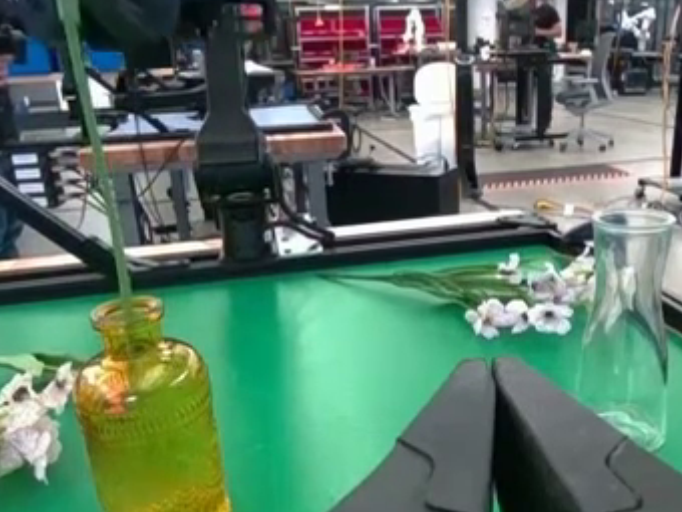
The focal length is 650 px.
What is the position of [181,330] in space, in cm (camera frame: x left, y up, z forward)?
(15.9, -7.6, 67.8)

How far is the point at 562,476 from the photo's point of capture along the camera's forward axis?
64 millimetres

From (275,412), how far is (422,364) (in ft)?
0.443

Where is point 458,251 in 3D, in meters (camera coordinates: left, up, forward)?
(-0.164, 0.005, 0.886)

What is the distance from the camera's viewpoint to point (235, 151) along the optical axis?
2.341 feet

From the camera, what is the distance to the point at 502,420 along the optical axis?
0.085 m

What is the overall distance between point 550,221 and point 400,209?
2.166 meters

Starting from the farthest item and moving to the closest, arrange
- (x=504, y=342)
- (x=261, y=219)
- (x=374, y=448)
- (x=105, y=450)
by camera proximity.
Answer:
(x=261, y=219)
(x=504, y=342)
(x=374, y=448)
(x=105, y=450)

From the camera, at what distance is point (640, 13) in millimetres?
5016

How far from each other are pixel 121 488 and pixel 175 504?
2.8cm

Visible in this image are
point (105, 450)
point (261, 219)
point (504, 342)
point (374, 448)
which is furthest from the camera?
point (261, 219)

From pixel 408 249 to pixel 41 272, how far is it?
1.568 feet

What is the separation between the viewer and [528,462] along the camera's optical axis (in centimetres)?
7.5

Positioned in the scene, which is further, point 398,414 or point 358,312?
point 358,312

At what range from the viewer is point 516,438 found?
0.080 metres

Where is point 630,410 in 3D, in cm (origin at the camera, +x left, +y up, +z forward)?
(-18.4, -9.8, 38.9)

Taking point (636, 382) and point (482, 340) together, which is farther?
point (482, 340)

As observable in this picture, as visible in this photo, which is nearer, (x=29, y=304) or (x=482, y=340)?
(x=482, y=340)

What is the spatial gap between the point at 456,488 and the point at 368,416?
0.439 meters

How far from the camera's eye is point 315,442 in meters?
0.460

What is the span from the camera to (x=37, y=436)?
1.432ft

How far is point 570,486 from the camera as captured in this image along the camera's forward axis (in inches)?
2.42

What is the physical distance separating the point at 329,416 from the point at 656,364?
240 mm
